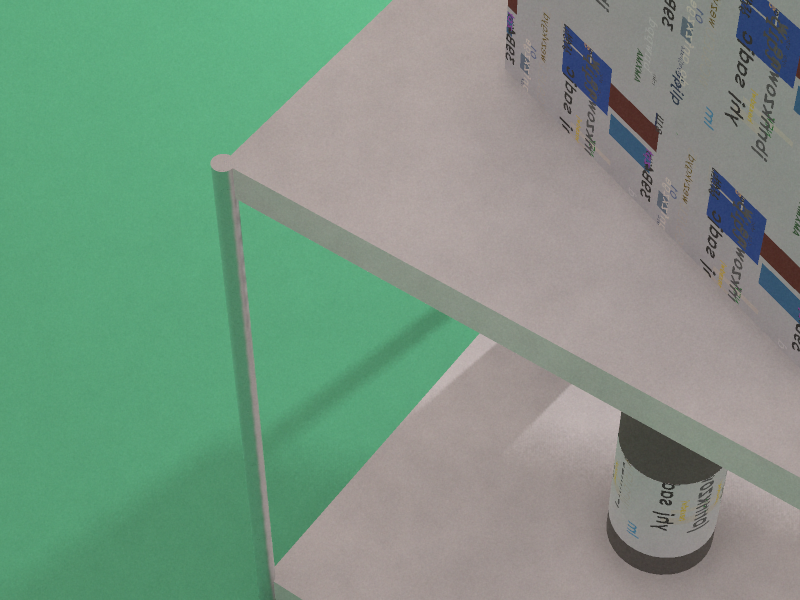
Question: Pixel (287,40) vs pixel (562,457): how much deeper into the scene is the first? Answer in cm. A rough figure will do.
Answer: 21 centimeters

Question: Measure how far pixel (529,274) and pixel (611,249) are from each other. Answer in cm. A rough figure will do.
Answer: 3 centimeters

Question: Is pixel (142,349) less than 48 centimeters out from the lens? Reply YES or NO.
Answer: NO

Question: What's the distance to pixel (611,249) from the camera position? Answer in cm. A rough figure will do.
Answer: 72 centimeters

